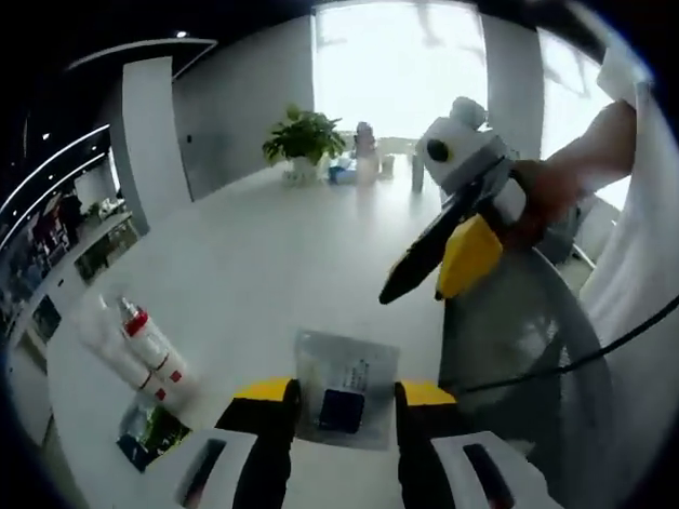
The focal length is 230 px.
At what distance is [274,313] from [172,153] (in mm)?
2860

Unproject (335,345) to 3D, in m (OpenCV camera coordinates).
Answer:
(-0.002, 0.053, 0.127)

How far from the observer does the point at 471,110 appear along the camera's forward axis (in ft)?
0.467

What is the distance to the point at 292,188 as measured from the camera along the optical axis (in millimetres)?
960

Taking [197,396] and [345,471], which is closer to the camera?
[345,471]

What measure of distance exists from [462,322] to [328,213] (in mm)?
492

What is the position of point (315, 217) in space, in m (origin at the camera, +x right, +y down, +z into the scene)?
(-0.070, -0.107, 0.658)

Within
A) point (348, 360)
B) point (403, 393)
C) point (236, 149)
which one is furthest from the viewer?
point (236, 149)

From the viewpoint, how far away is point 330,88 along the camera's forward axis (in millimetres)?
1914

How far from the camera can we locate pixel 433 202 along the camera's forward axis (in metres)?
0.723

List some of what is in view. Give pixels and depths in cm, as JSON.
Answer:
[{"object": "round white table", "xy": [283, 244], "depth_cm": 54.2}, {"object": "potted plant", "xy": [303, 138], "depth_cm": 92.0}]

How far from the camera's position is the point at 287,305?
370mm

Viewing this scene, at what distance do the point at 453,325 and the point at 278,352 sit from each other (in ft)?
0.862

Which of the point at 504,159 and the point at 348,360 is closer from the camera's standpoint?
the point at 348,360

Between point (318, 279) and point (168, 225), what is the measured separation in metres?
0.869

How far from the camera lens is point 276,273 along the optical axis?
44.6cm

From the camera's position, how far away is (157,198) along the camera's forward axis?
1.985 metres

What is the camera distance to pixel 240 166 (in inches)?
104.14
